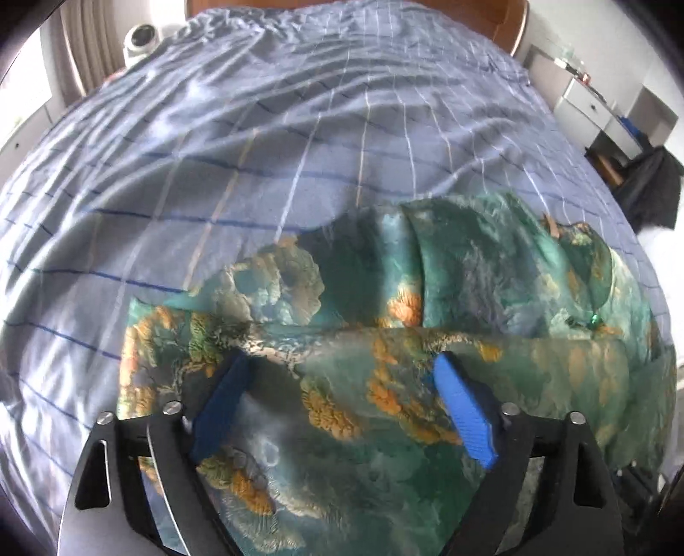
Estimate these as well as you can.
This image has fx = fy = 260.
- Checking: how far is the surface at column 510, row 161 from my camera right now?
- 27.9 centimetres
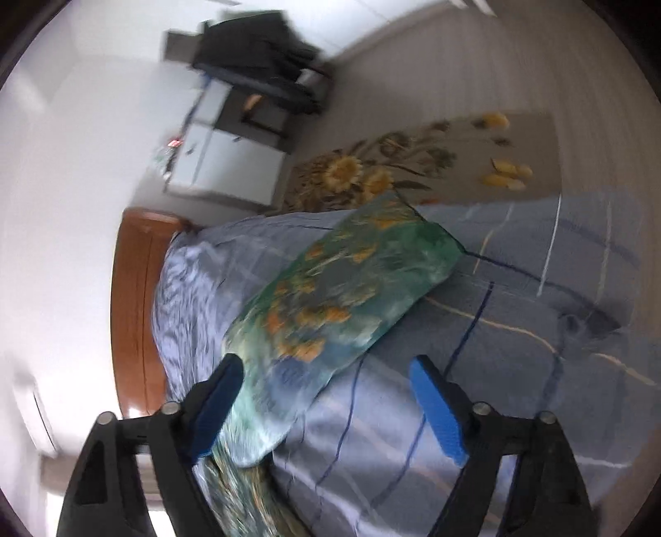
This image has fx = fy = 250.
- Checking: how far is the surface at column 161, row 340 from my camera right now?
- 133.7 centimetres
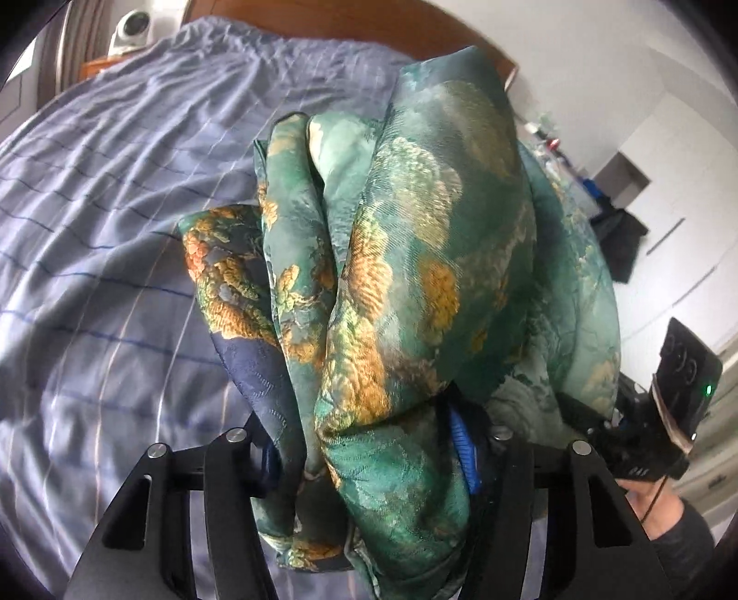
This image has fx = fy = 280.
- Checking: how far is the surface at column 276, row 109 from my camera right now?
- 46.8 centimetres
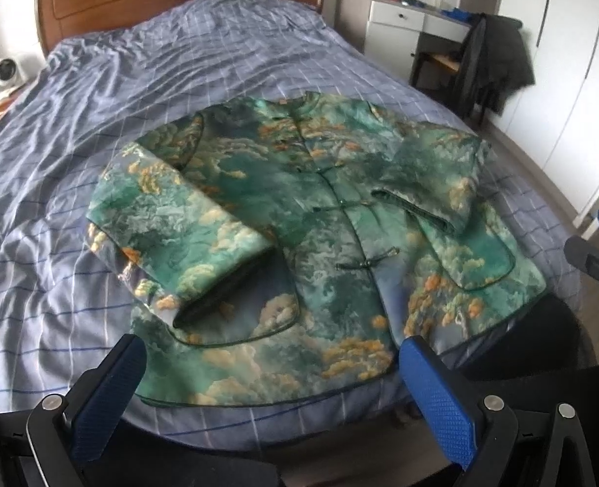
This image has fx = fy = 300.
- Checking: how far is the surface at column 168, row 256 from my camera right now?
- 30.8 centimetres
